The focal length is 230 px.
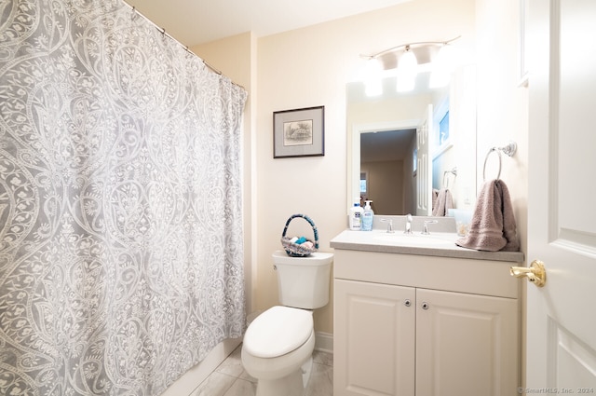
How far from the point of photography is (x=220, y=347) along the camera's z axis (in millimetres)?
1623

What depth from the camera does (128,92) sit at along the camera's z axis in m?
1.01

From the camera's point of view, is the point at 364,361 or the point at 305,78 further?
the point at 305,78

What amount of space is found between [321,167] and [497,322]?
1.28 metres

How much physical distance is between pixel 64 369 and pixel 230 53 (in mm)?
2131

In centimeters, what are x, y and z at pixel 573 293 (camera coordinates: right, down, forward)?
(57, 20, 49)

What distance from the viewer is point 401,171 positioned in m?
1.67

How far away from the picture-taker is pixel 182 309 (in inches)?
49.9

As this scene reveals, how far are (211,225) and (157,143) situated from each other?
572 mm

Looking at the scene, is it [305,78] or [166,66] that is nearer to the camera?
[166,66]

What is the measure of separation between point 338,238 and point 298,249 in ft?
1.25

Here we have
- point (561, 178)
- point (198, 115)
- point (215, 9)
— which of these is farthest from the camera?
point (215, 9)

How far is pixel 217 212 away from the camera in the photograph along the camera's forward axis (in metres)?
1.54

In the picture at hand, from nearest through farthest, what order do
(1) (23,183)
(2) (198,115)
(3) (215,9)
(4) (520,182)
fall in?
(1) (23,183) < (4) (520,182) < (2) (198,115) < (3) (215,9)

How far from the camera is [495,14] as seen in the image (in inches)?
46.2

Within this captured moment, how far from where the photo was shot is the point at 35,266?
0.73m

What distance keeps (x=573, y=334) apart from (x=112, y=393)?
4.81 feet

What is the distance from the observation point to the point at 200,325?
1388 mm

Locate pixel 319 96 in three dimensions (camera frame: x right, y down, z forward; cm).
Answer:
(17, -77, 178)

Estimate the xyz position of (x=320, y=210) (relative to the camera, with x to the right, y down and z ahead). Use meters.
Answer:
(0.17, 0.09, 1.79)

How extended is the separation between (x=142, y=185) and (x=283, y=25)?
1592 millimetres

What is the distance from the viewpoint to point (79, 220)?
837mm

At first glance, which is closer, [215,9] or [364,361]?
[364,361]
